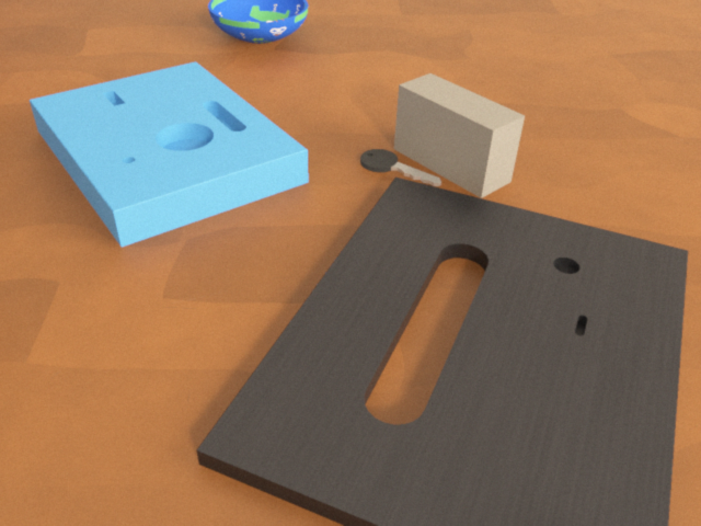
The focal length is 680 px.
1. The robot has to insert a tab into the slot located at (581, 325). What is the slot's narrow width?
4 millimetres.
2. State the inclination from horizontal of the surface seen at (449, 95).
0°.
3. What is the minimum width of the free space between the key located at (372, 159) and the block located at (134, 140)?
39 millimetres.
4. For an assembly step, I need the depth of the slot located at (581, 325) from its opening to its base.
6 millimetres.
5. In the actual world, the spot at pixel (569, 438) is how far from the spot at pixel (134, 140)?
294 millimetres.
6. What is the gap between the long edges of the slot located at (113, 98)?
8 millimetres.
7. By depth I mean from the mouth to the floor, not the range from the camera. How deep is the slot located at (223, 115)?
11 millimetres.
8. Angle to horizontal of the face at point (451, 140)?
90°.
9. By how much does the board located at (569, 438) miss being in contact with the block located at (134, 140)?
51 millimetres.
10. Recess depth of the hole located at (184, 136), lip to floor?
11 millimetres.
